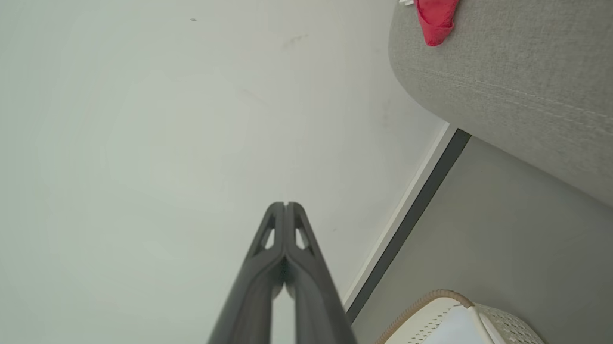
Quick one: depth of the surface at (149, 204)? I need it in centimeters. 58.7 centimeters.
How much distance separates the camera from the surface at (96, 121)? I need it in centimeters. 50.7 centimeters.
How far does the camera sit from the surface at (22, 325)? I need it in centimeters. 65.5 centimeters.
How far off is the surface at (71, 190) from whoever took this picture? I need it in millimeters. 548 millimeters.
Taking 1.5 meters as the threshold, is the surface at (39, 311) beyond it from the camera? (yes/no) No.
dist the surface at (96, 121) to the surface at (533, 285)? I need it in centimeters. 79.4 centimeters.
